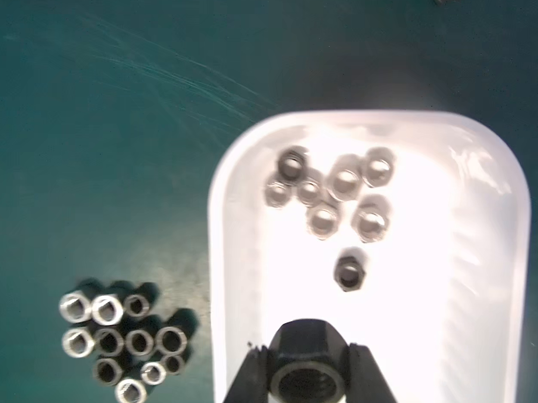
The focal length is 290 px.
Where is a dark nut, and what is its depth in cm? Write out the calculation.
Location: (309, 347)
Opposite edges: (269, 363), (347, 364)
Apparent span = sqrt((347 - 269)^2 + (364 - 363)^2) = 78 px
Physical span ≈ 2.3 cm
Depth = focal length * physical span / apparent span = 290 * 2.3 / 78 = 8.6 cm
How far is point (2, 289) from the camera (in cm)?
23.3
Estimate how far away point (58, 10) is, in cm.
20.7
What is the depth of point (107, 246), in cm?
22.5
